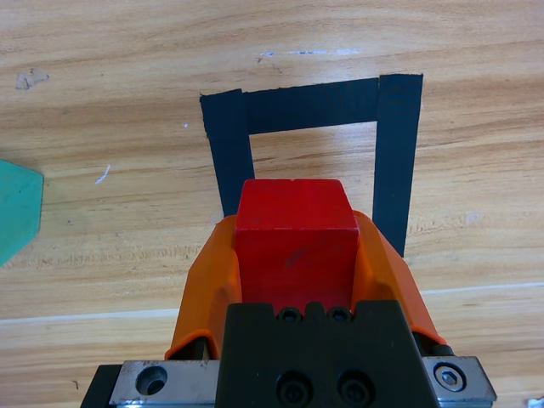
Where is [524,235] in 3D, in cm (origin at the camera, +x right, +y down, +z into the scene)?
(14.5, 1.6, 19.0)

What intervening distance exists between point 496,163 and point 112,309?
0.243 m

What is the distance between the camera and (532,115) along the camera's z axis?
0.158 m

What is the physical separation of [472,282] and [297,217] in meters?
0.156

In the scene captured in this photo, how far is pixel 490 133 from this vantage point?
163mm

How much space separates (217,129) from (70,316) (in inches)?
6.53

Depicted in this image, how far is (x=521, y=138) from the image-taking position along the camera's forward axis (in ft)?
0.538

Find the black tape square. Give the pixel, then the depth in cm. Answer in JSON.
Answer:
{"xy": [397, 153], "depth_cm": 16.8}

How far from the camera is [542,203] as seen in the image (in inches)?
7.10

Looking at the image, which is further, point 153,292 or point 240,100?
point 153,292

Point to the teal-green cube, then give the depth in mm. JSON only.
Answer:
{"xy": [17, 213], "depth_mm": 163}

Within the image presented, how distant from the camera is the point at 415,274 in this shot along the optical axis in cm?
20.4

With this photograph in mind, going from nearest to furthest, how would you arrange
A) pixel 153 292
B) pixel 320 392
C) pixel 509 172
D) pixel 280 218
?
pixel 320 392 < pixel 280 218 < pixel 509 172 < pixel 153 292

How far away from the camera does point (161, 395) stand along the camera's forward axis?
0.071 metres

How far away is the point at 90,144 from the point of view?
16.7cm

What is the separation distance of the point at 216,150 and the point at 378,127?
0.081 m

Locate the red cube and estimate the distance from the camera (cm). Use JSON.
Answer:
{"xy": [295, 237], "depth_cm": 10.8}

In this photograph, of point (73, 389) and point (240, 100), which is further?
point (73, 389)

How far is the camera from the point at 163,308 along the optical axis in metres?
0.218

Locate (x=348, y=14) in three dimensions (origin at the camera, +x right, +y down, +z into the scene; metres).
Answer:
(0.032, -0.081, 0.140)
